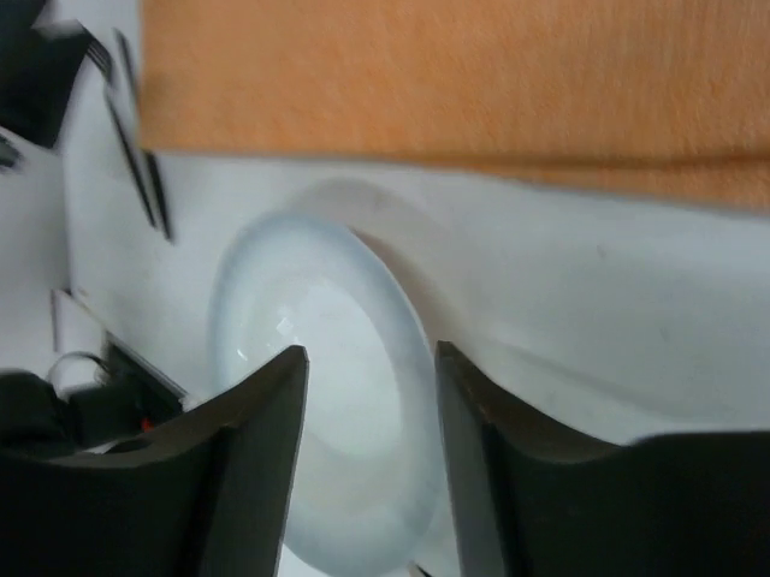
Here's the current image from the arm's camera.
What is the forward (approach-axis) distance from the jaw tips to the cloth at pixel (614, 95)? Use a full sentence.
The cloth at pixel (614, 95) lies ahead of the gripper tips, along the gripper axis, by 0.057 m.
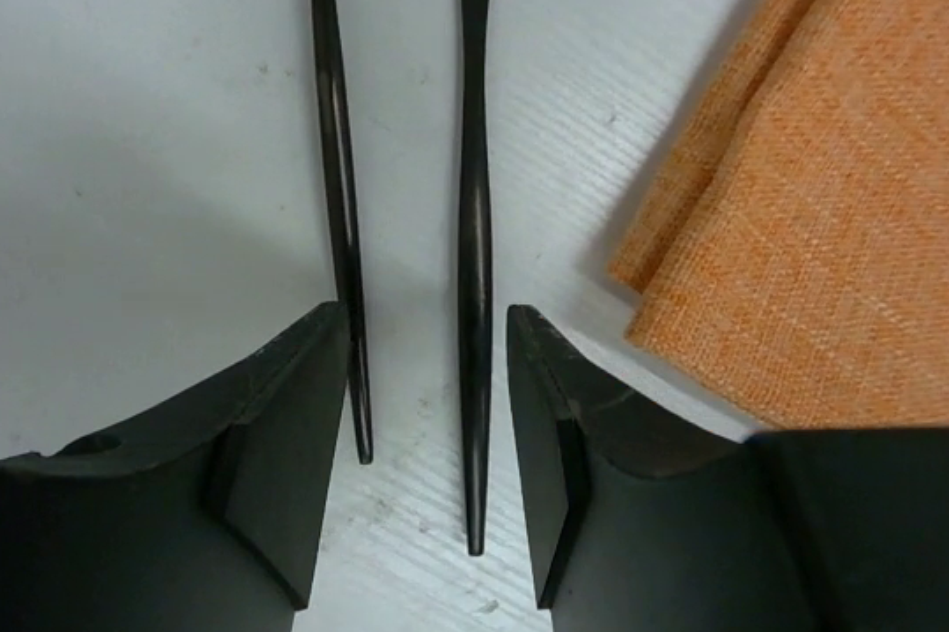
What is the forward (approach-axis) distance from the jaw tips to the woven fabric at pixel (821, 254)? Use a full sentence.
The woven fabric at pixel (821, 254) lies ahead of the gripper tips, along the gripper axis, by 0.026 m.
